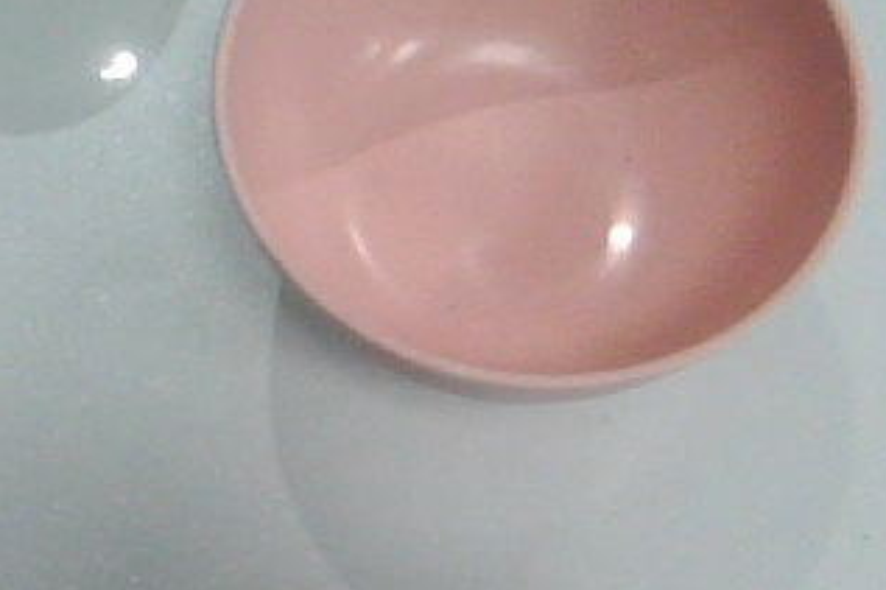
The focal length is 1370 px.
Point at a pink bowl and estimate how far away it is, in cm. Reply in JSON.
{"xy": [543, 102], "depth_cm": 33.4}
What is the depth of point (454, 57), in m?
0.343
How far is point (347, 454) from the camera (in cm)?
32.4
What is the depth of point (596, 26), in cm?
32.9
